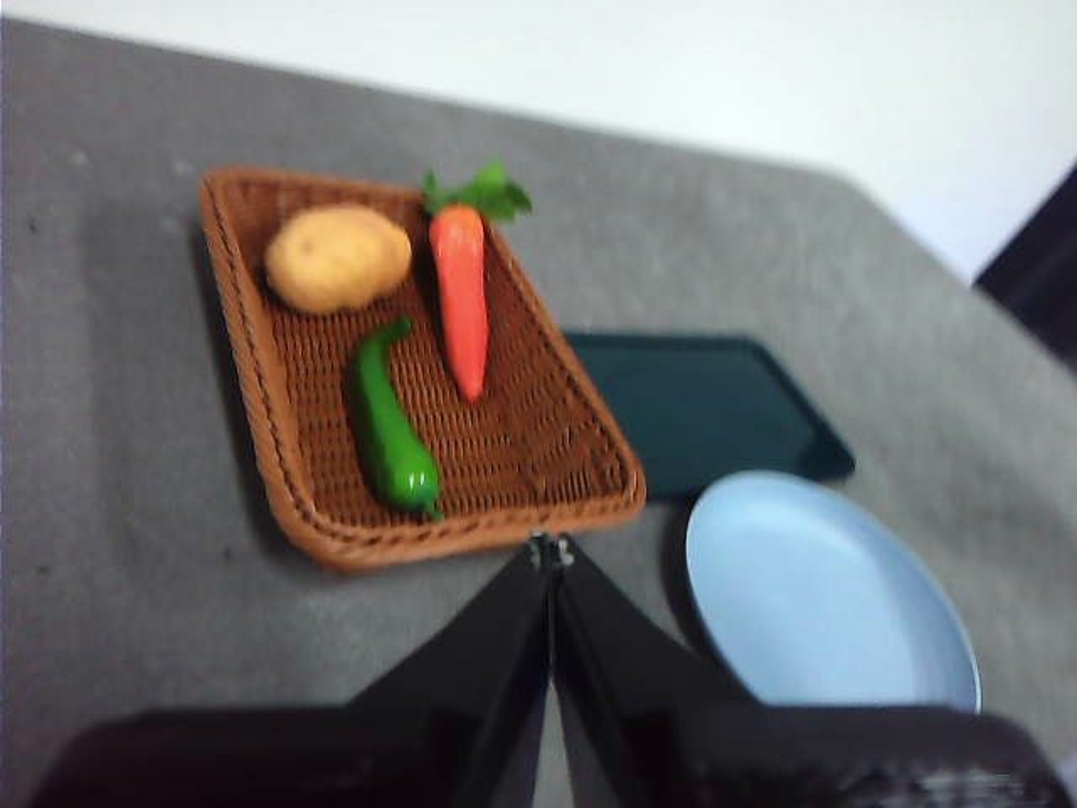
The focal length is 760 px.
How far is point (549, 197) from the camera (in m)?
0.755
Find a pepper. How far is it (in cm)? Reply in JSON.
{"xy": [389, 428], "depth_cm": 40.0}
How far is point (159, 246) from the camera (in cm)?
49.0
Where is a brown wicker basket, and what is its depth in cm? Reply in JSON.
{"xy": [268, 421], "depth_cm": 35.0}
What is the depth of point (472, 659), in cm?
8.8
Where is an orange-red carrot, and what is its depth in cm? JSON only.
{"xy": [460, 293], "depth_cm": 49.3}
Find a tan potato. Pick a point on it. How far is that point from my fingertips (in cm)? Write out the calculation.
Where the fingertips would meet: at (550, 559), depth ≈ 13.3 cm
Tan potato: at (335, 258), depth ≈ 45.4 cm
Ahead = object depth - fingertip depth = 45.4 - 13.3 = 32.1 cm
Right of the fingertips ≈ -12.8 cm
Down from the fingertips ≈ -11.4 cm
Straight-line distance = √(ahead² + right² + down²) = √(32.1² + (-12.8)² + (-11.4)²) = 36.4 cm
